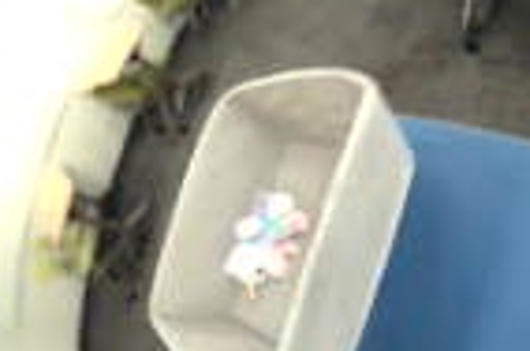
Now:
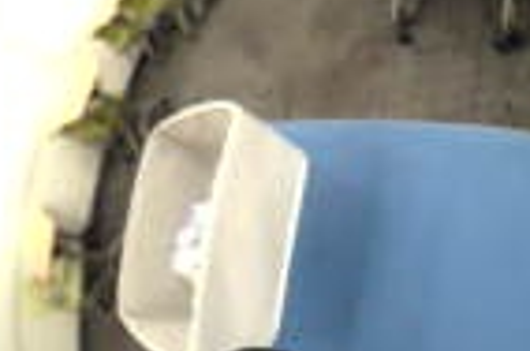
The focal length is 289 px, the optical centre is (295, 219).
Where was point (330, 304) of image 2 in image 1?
[428, 337]
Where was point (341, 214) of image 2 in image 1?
[454, 236]
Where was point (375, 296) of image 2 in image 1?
[482, 335]
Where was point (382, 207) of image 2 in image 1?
[503, 235]
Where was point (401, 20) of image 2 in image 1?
[470, 27]
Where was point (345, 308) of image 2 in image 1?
[445, 344]
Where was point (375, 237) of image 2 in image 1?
[491, 268]
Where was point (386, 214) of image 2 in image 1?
[507, 245]
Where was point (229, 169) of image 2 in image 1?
[355, 165]
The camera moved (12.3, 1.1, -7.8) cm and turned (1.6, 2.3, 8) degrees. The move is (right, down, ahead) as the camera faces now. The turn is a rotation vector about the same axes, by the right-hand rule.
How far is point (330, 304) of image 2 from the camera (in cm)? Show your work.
Same point in image 1: (428, 337)
Lens distortion: too large to triangulate
Depth by eye ≈ 40.8 cm
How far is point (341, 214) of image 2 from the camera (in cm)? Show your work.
Same point in image 1: (454, 236)
Lens distortion: too large to triangulate
Depth by eye ≈ 42.6 cm
